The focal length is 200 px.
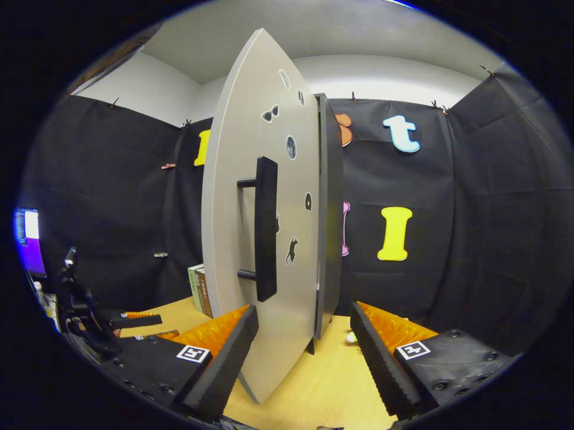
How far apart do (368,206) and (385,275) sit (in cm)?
39.4

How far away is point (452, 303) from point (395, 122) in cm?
110.6

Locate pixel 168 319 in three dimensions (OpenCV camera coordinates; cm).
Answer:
(-53.7, 51.1, 60.9)

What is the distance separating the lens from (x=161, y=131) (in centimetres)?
111.3

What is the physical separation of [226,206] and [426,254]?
0.963 m

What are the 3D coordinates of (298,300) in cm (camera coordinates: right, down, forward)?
(1.9, 18.0, 32.3)

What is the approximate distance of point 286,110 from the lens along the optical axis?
273 mm

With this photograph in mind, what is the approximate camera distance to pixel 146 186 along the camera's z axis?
105.6cm

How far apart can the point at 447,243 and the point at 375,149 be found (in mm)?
658

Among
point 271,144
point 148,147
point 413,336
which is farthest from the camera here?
point 148,147

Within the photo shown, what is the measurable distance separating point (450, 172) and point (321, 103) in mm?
799

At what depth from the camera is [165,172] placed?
118.4 centimetres

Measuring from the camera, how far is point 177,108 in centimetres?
129.7

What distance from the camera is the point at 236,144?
0.171m

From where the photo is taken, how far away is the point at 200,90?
1.420 meters

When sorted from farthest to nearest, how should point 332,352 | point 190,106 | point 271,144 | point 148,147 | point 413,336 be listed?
point 190,106, point 148,147, point 332,352, point 271,144, point 413,336

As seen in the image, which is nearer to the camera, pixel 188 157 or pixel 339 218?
pixel 339 218

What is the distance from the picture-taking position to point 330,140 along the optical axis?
18.78 inches

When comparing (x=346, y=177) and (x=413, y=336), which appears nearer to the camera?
(x=413, y=336)

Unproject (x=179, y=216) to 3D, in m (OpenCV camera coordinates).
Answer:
(-0.719, 0.007, 1.145)

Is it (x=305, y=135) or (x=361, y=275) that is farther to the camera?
(x=361, y=275)

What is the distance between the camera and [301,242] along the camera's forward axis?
1.100ft

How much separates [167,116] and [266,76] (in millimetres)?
1620
